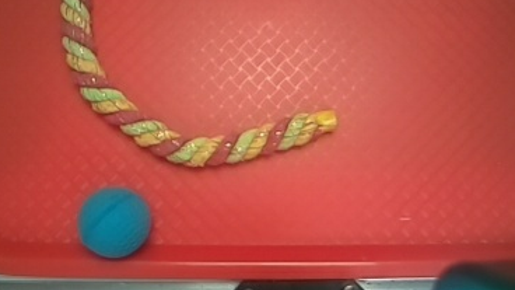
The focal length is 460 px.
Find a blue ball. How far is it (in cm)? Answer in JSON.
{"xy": [115, 223], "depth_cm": 24.5}
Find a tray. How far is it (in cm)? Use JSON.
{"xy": [256, 252], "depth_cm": 27.4}
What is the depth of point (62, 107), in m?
0.279
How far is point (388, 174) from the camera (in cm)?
28.0
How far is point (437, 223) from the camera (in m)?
0.280
